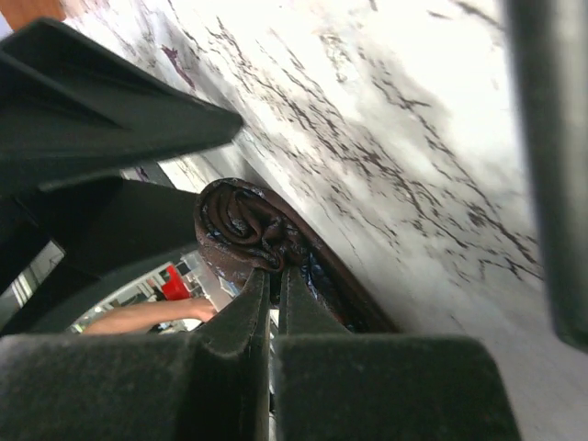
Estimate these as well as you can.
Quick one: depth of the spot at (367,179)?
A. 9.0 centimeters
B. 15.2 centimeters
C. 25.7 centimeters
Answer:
A.
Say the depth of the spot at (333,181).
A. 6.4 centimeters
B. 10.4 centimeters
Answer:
B.
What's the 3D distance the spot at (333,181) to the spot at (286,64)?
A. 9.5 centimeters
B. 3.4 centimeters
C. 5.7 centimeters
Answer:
B.
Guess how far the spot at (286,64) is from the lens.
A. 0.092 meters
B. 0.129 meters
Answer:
A.
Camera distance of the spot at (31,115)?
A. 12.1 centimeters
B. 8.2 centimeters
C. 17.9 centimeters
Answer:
A.
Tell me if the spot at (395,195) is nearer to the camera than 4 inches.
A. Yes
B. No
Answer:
A.
